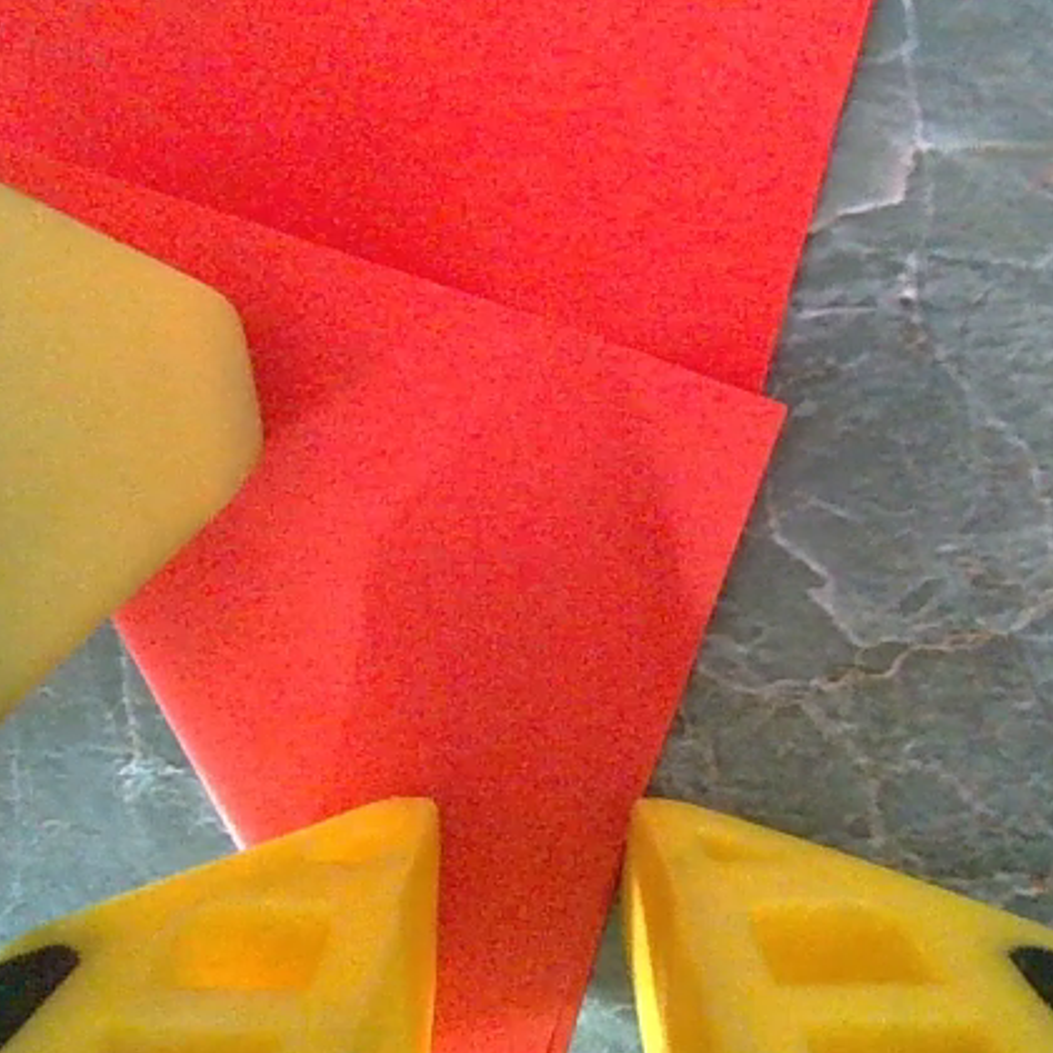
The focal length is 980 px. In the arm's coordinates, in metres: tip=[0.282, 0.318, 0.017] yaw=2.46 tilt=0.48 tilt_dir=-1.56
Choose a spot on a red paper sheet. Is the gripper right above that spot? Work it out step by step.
Red paper sheet: at (452, 597)
Where the gripper would land: (540, 844)
Offset right in the picture ≈ -0.007 m
Offset up in the picture ≈ 0.024 m
Picture right, in the arm's axes = (cos(yaw), sin(yaw)) = (cos(2.46), sin(2.46)) = (-0.777, 0.630)
Picture up, in the arm's axes = (-sin(yaw), cos(yaw)) = (-0.630, -0.777)
Move = offset right * picture right + offset up * picture up = -0.007 * (-0.777, 0.630) + 0.024 * (-0.630, -0.777) = (-0.010, -0.023) m
Target = tip + move = (0.282, 0.318) + (-0.010, -0.023) = (0.272, 0.295) m
Length of the move = sqrt((-0.010)^2 + (-0.023)^2) = 0.025 m
Lined up (within 0.02 m)? 0.025 >= 0.02, so no
